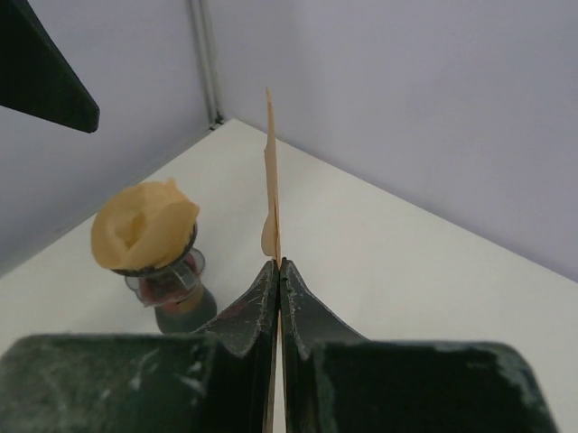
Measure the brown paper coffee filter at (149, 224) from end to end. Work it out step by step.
Real size: about 10.5 cm
Endpoints: (91, 232), (195, 219)
Apparent size = sqrt((195 - 91)^2 + (232 - 219)^2) = 105 px
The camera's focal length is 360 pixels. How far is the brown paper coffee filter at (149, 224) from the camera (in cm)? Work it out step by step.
Depth = focal length * real size / apparent size = 360 * 10.5 / 105 = 36.0 cm
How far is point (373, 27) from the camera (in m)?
0.543
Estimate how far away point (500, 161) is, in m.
0.552
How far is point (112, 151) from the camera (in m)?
0.725
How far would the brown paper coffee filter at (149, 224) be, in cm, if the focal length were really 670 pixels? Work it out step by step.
Depth = focal length * real size / apparent size = 670 * 10.5 / 105 = 67.0 cm
